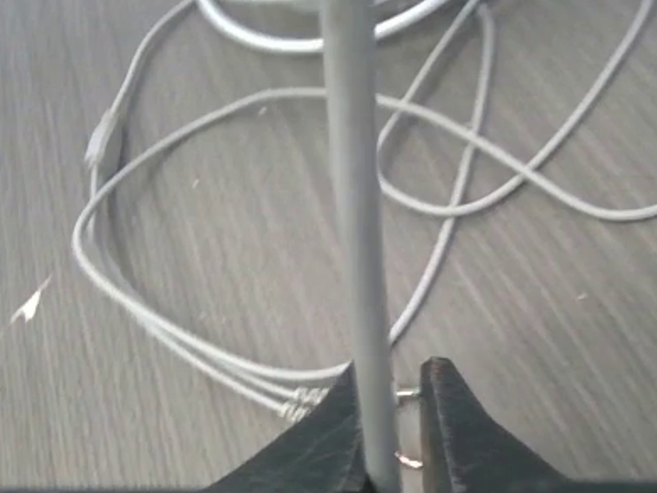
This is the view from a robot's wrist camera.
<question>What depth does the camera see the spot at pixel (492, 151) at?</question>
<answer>Roughly 270mm.</answer>
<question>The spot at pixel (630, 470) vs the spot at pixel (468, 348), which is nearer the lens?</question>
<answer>Should be the spot at pixel (630, 470).</answer>
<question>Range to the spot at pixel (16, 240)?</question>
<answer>Somewhere near 335mm.</answer>
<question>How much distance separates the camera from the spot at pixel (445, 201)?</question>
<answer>The depth is 276mm.</answer>
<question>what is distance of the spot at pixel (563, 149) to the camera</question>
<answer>It's 274mm away.</answer>
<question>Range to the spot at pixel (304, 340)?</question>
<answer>Approximately 260mm.</answer>
